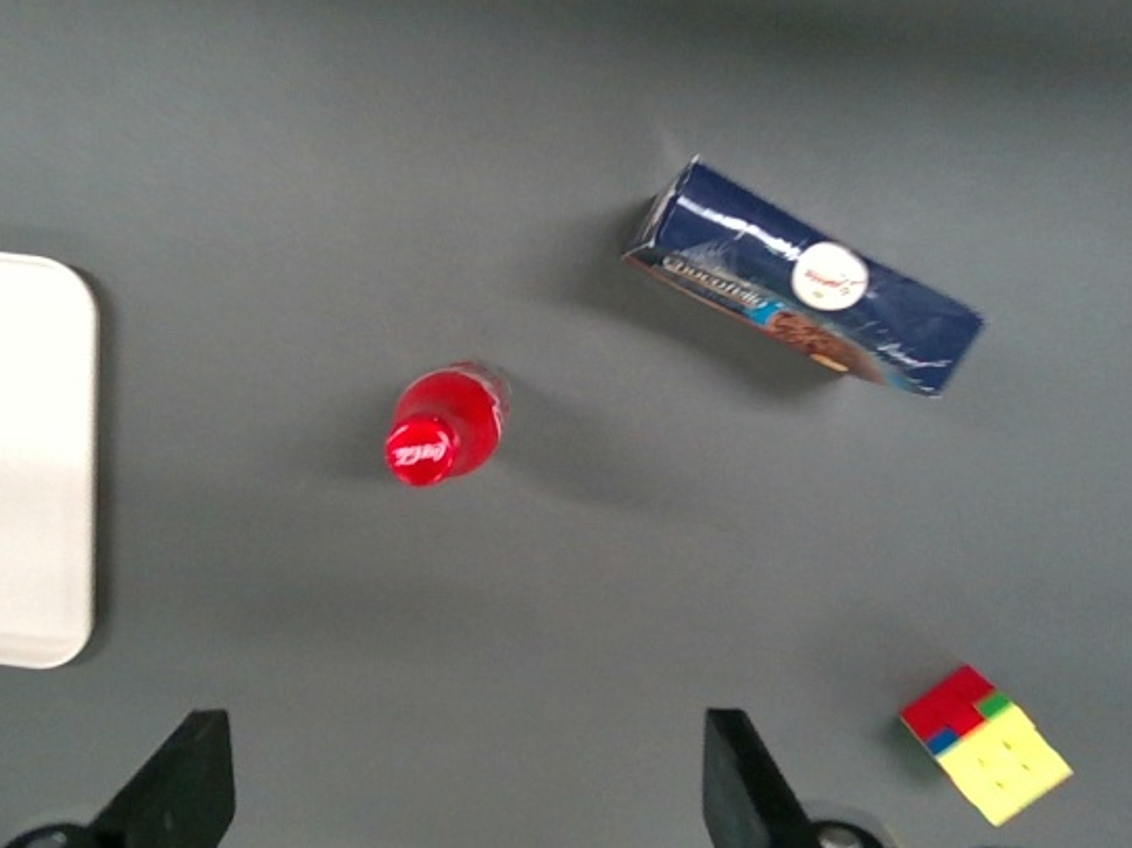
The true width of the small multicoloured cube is 0.055 m.
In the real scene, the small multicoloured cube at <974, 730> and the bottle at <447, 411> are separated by 0.368 m, point to point.
